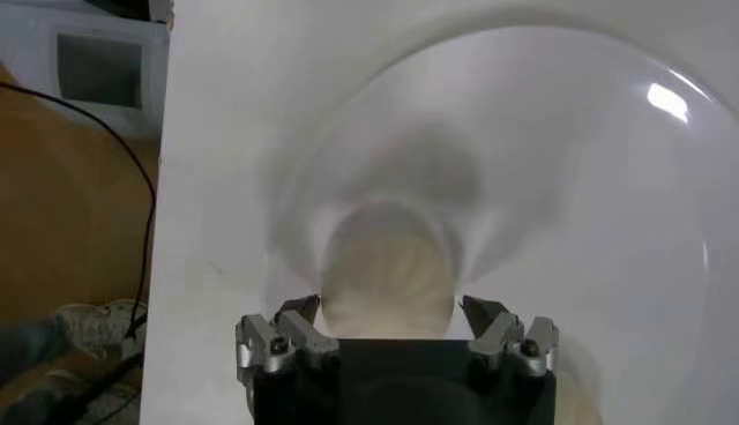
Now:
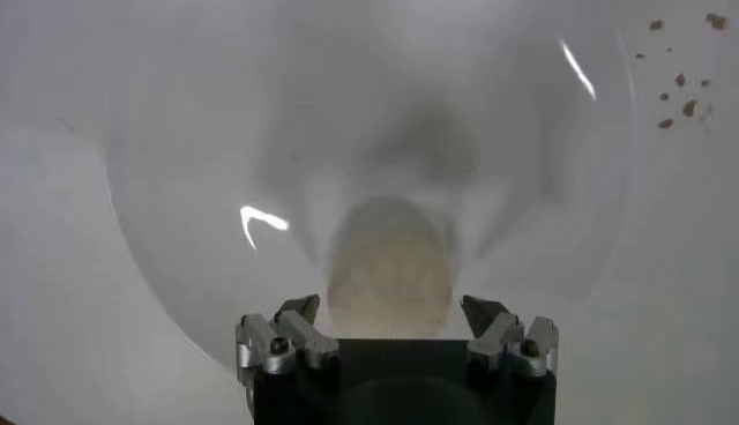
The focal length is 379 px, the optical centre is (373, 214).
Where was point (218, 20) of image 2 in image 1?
[365, 171]
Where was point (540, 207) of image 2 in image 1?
[682, 330]
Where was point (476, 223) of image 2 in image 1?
[613, 347]
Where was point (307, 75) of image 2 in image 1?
[443, 213]
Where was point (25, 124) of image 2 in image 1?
[187, 268]
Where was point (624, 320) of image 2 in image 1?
out of view
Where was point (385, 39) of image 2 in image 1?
[517, 177]
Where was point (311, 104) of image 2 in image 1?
[446, 239]
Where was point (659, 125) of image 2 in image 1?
out of view
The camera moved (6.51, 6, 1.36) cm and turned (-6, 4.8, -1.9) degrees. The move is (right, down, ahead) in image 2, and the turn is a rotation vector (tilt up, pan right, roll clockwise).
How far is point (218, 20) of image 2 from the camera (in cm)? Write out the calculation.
Same point in image 1: (365, 171)
Lens distortion: small
Without the rotation = (365, 171) rotated by (6, -4.8, 1.9) degrees = (335, 129)
Parallax in x = 335 - 218 = 117 px
Pixels from centre = 335 - 373 = -38 px
Depth = (focal length * move right - pixels from centre * move ahead) / parallax = (379 * 6.51 - (-38) * 1.36) / 117 = (2467.29 - (-51.68)) / 117 = 2518.97 / 117 = 21.5 cm
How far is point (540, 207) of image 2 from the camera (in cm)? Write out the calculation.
Same point in image 1: (682, 330)
Lens distortion: small
Without the rotation = (682, 330) rotated by (6, -4.8, 1.9) degrees = (622, 291)
Parallax in y = 291 - 207 = 84 px
Pixels from centre = 291 - 214 = 77 px
Depth = (focal length * move down - pixels from centre * move ahead) / parallax = (379 * 6 - 77 * 1.36) / 84 = (2274 - 104.72) / 84 = 2169.28 / 84 = 25.8 cm
